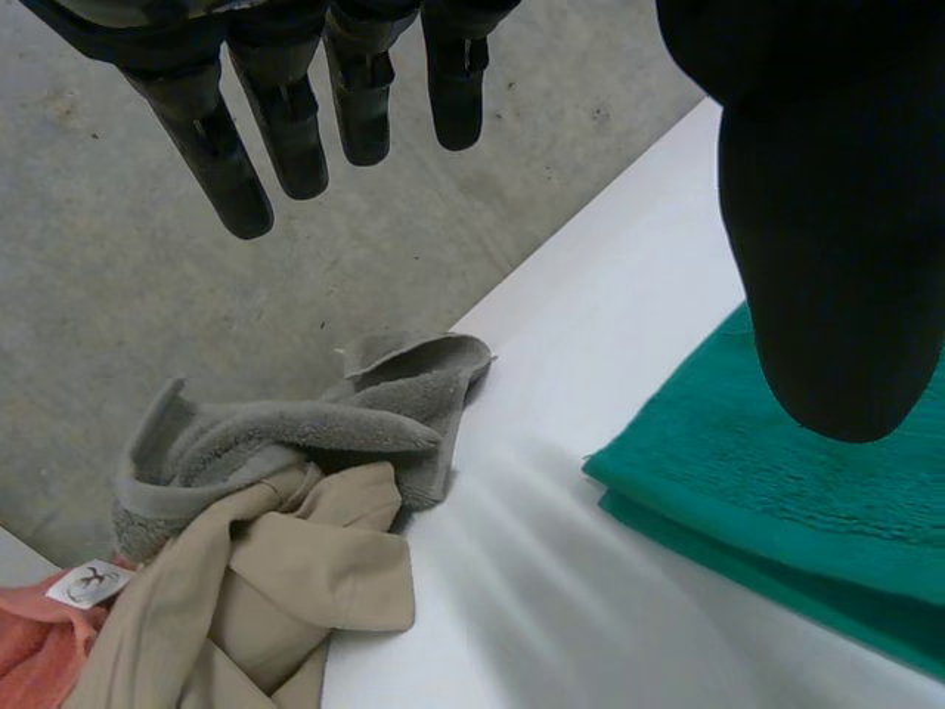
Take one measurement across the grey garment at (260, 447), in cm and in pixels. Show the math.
True size ≈ 22.9 cm
Edges: (117, 474), (461, 410)
Size in the image = sqrt((461 - 117)^2 + (474 - 410)^2) = 350 px
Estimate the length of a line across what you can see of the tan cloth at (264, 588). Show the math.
True size ≈ 14.1 cm
Edges: (123, 593), (411, 583)
Size in the image = sqrt((411 - 123)^2 + (593 - 583)^2) = 288 px
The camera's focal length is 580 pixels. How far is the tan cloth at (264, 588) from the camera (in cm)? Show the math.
Depth = focal length * true size / size in the image = 580 * 14.1 / 288 = 28.4 cm
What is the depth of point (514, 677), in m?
0.226
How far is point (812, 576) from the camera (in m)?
0.181
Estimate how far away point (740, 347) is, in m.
0.289
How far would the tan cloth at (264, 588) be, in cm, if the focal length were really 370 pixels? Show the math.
Depth = focal length * true size / size in the image = 370 * 14.1 / 288 = 18.1 cm
